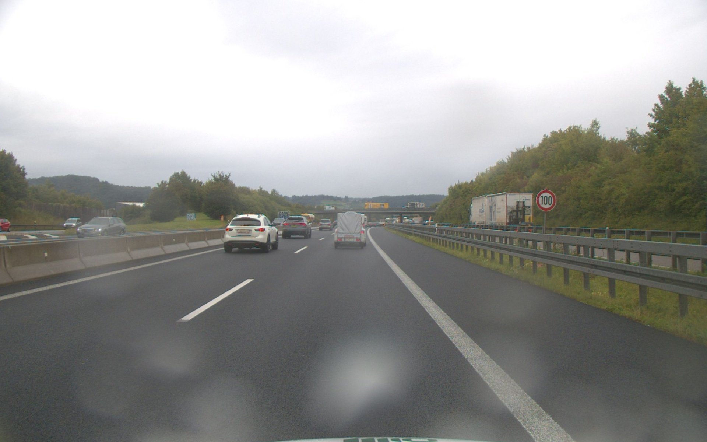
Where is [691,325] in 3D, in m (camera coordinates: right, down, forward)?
(4.81, 1.49, 8.62)

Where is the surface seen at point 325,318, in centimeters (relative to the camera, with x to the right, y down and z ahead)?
(-52, 149, 921)

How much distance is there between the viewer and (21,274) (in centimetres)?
1326

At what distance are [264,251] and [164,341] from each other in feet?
59.5

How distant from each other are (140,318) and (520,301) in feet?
21.9

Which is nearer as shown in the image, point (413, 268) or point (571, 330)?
point (571, 330)

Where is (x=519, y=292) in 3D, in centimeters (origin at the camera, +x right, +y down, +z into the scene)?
(347, 156, 1290)

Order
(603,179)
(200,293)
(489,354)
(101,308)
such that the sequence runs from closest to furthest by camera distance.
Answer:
(489,354) < (101,308) < (200,293) < (603,179)

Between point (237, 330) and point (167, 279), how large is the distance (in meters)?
7.01

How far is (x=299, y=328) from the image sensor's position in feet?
27.6

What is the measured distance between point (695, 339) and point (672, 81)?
5025 cm

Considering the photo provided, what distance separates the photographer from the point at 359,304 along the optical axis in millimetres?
10653

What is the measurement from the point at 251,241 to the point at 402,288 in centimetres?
1313

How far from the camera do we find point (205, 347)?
7129 mm

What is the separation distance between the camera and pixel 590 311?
399 inches

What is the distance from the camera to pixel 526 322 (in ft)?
29.9

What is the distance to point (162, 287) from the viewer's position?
42.7 ft

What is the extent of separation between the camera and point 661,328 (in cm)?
869

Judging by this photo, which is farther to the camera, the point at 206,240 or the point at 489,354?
the point at 206,240

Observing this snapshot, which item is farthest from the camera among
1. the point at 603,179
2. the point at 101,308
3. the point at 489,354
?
the point at 603,179

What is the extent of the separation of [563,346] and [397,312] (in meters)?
3.13

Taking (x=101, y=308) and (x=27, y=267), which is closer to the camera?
(x=101, y=308)

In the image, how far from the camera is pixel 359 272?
17324 mm
